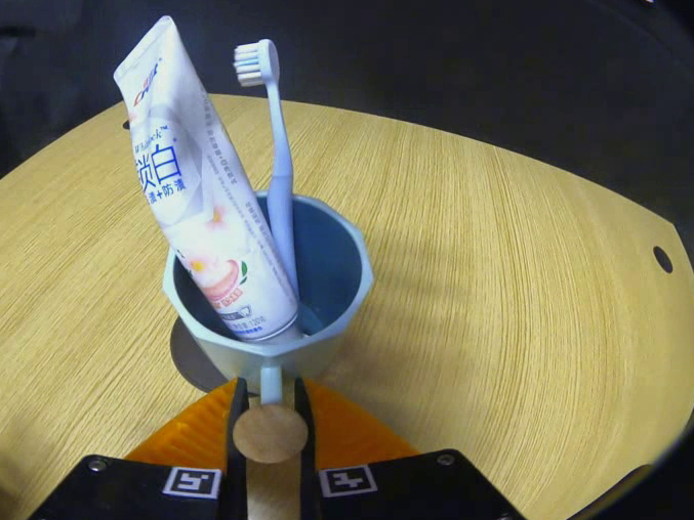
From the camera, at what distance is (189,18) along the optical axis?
30.4cm

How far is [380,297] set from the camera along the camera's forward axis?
239 mm

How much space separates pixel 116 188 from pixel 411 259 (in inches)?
12.34

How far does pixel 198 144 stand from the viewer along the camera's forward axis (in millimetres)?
94

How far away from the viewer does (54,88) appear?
338 millimetres

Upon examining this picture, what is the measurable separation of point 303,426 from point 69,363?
0.626 feet

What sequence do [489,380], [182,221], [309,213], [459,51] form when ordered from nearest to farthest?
[182,221] < [309,213] < [489,380] < [459,51]

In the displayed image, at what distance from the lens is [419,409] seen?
0.186 m

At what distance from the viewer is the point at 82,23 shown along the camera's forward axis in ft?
0.863

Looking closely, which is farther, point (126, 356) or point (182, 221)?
point (126, 356)

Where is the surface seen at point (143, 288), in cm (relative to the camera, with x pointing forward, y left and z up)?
(21.2, 15.1, -2.7)

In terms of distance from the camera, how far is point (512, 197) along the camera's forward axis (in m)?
0.335

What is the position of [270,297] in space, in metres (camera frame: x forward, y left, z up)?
(0.117, 0.027, -0.016)

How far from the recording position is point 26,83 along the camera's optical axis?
0.910ft

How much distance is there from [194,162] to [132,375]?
16.8cm

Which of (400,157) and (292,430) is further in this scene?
(400,157)

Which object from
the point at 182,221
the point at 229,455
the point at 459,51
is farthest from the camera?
the point at 459,51

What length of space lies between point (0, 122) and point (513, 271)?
81.9 centimetres

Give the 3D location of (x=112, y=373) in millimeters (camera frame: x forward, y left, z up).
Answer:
(164, 147, -90)

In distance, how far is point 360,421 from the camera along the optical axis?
103 mm

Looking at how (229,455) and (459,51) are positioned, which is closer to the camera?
(229,455)

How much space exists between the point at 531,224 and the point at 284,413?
0.320m

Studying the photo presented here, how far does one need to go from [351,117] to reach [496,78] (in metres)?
0.214
